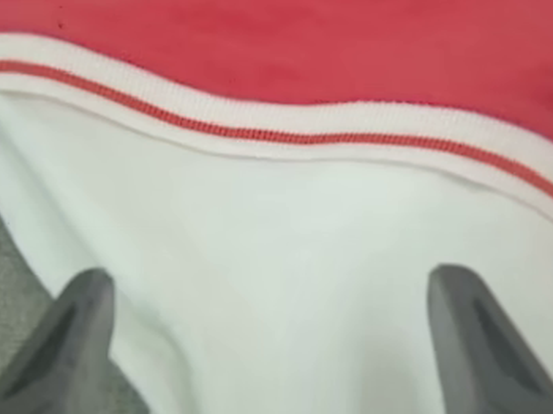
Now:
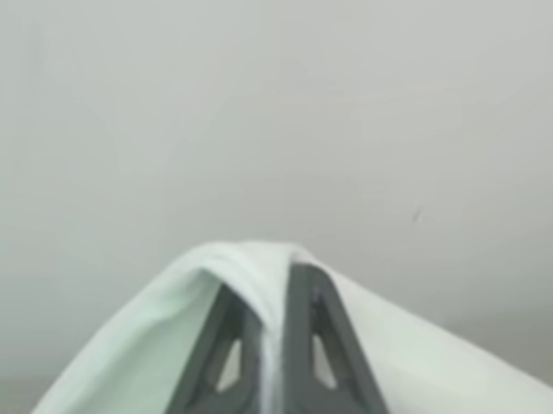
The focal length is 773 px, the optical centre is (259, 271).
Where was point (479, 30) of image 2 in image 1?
out of view
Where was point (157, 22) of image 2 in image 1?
out of view
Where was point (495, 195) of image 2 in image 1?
out of view
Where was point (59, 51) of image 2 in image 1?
out of view
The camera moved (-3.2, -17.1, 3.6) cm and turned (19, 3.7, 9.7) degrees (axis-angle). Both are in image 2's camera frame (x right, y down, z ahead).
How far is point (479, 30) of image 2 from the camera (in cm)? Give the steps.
In image 1: out of view, so can't triangulate
Estimated depth: about 54.9 cm
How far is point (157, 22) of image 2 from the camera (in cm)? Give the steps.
In image 1: out of view, so can't triangulate
Estimated depth: about 49.2 cm
